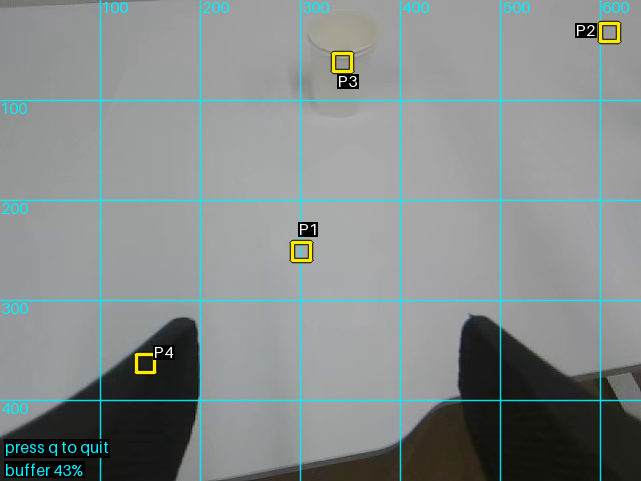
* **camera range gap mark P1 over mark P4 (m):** 0.34
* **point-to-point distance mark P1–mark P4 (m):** 0.34
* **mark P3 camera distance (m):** 0.47
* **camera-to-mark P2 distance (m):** 0.66
